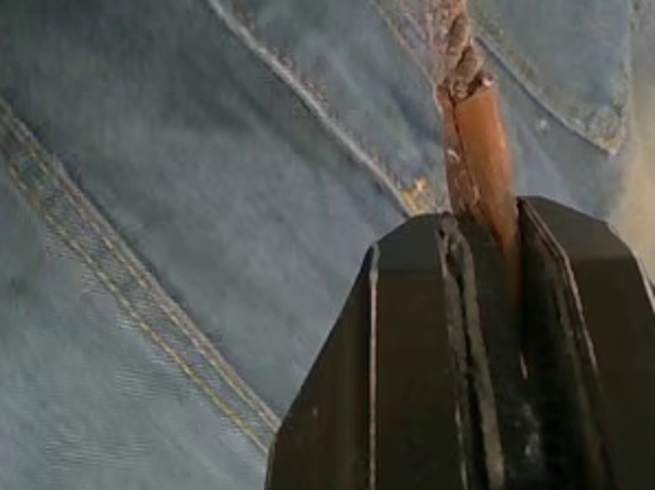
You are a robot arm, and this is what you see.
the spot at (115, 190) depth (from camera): 0.195 m.
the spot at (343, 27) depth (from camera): 0.234 m.
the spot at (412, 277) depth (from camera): 0.074 m.
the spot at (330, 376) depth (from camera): 0.069 m.
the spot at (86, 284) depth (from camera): 0.196 m.
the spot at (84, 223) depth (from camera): 0.192 m.
